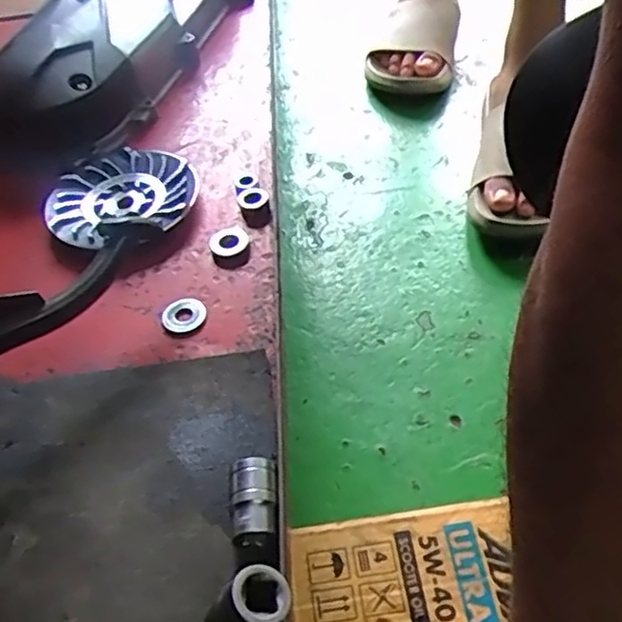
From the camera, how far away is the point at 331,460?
526 millimetres

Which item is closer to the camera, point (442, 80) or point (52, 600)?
point (52, 600)

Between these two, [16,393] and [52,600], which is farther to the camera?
[16,393]

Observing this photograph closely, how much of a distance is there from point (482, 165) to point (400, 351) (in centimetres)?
21.5

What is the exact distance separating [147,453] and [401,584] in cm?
19.7

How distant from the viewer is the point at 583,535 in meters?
0.247

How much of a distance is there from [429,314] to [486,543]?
0.726 feet

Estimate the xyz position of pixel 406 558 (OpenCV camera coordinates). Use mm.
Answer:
(65, 168, 453)

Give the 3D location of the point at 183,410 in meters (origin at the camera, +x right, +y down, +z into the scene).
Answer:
(-0.074, 0.058, 0.389)

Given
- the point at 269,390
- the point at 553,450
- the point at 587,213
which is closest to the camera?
the point at 587,213

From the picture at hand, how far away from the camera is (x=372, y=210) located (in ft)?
2.353

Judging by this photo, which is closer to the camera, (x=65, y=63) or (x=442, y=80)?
(x=65, y=63)

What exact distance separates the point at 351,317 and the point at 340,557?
9.10 inches

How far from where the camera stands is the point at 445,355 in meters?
0.581

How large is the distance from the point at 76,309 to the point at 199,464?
11.6cm

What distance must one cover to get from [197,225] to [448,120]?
425 millimetres

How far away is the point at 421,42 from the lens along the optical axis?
0.843 metres

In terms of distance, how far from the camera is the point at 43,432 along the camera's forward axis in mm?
384

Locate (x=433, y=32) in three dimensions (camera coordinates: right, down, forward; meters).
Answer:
(0.157, -0.356, 0.854)

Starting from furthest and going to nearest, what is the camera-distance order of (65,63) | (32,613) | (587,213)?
1. (65,63)
2. (32,613)
3. (587,213)

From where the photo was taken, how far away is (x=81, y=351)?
1.418 feet

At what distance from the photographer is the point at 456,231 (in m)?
0.680

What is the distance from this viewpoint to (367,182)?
2.461 feet
